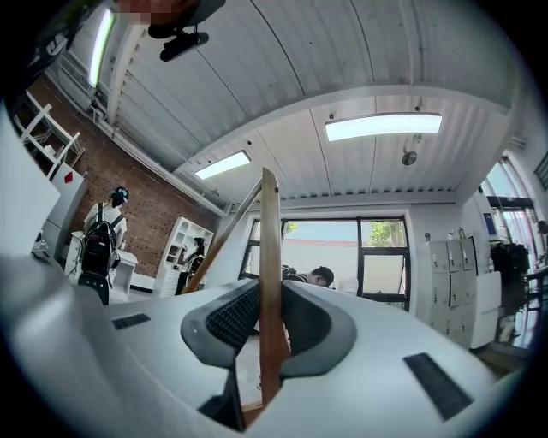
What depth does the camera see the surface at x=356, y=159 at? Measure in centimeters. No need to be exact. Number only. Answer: 173
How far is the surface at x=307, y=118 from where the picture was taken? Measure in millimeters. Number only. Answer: 1388
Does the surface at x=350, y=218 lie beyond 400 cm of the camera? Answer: no
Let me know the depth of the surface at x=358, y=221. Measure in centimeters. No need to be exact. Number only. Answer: 253
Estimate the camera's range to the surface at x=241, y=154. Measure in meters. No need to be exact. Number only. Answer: 1.71
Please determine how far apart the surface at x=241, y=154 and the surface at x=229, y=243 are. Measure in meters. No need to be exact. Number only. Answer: 2.72
